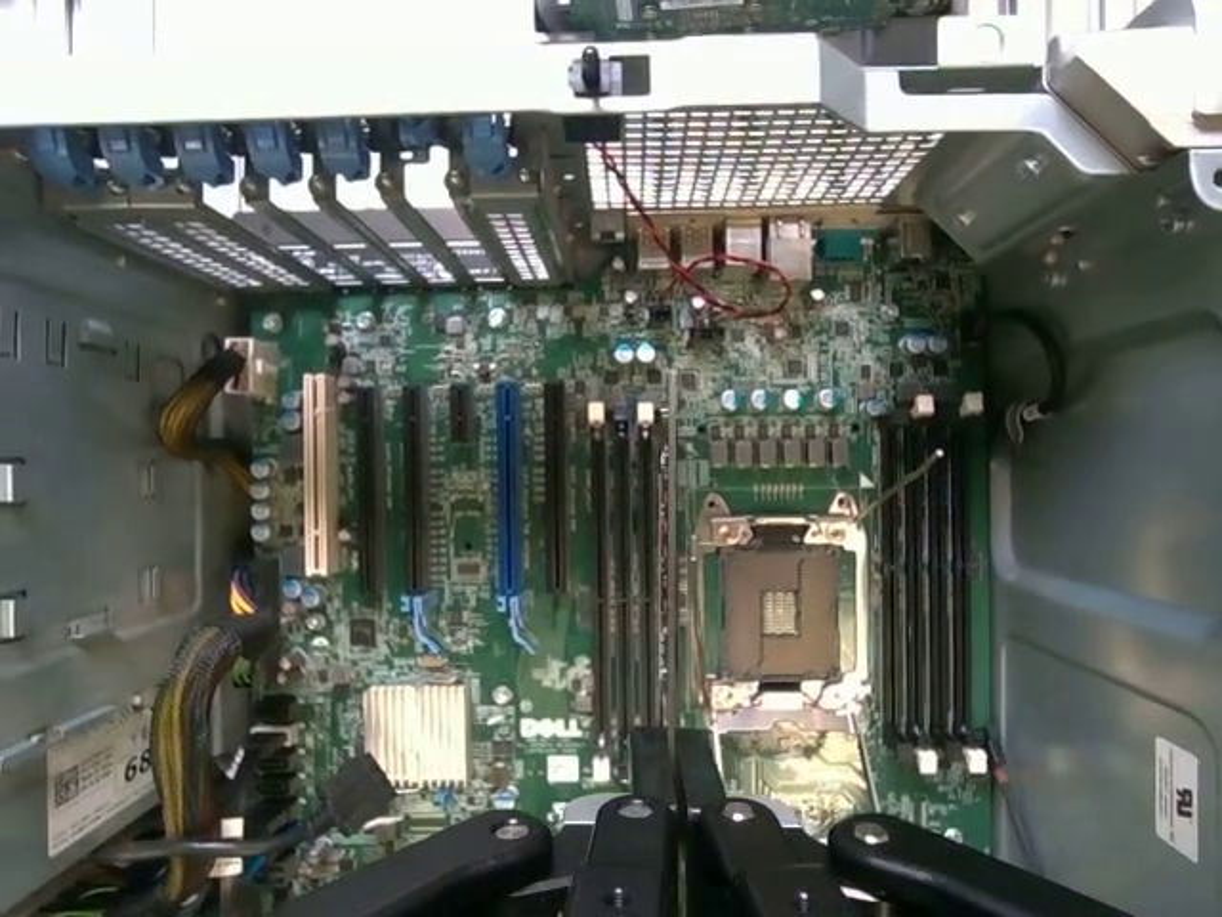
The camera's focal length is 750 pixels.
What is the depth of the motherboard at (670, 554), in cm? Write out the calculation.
Physical span: about 31.0 cm
Opposite edges: (280, 582), (986, 533)
Apparent span = sqrt((986 - 280)^2 + (582 - 533)^2) = 708 px
Depth = focal length * physical span / apparent span = 750 * 31.0 / 708 = 32.8 cm
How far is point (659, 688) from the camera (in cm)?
32.6
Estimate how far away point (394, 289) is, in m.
0.33
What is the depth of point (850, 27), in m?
0.31
